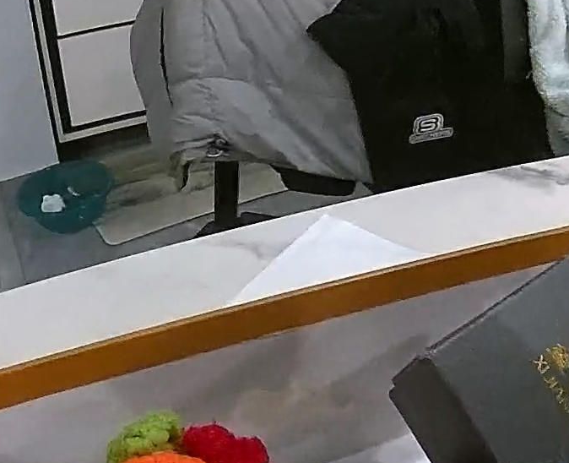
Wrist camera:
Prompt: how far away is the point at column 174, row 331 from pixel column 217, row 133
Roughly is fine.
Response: 576 millimetres

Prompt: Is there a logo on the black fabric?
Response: Yes, a pale one

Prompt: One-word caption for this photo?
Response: Workspace

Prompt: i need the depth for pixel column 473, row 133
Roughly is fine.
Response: 676 millimetres

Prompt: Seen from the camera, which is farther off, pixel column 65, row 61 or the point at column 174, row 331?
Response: pixel column 65, row 61

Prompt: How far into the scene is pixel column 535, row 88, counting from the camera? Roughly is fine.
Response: 561 millimetres

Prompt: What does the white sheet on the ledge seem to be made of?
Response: Paper

